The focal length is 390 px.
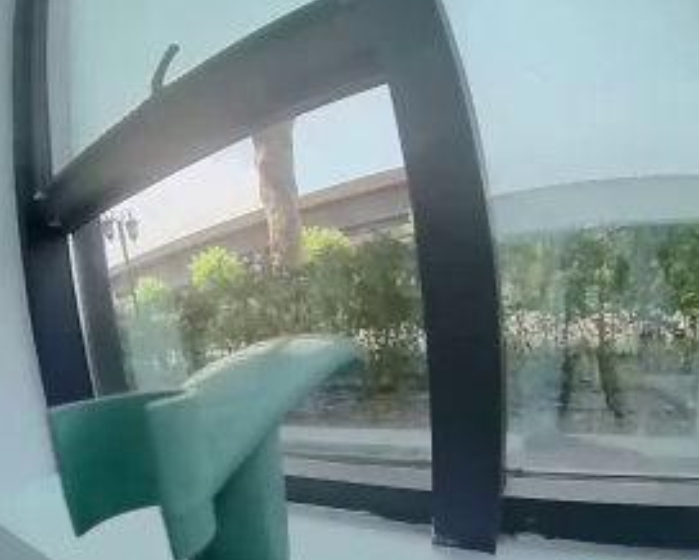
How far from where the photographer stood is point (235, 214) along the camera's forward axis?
2.227ft

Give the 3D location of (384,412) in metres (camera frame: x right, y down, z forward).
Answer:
(0.056, 0.193, 0.559)

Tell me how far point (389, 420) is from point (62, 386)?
31.28 inches

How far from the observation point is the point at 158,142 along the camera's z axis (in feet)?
2.18

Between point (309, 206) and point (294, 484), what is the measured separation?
0.42 metres

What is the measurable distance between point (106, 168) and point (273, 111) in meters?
0.38

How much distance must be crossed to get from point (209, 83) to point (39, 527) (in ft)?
2.55

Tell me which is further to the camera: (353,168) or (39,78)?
(39,78)

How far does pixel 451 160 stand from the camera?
0.42 meters

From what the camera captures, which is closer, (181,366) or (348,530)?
(348,530)

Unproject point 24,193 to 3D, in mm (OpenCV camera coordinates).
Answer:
(-769, -269, 779)

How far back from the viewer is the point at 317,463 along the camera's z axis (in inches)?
21.56

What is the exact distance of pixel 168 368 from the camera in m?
0.76

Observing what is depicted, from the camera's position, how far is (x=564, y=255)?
46.8cm

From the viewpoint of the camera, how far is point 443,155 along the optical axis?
1.382 ft

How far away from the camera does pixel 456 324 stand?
0.41 m

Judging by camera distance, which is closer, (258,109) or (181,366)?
(258,109)
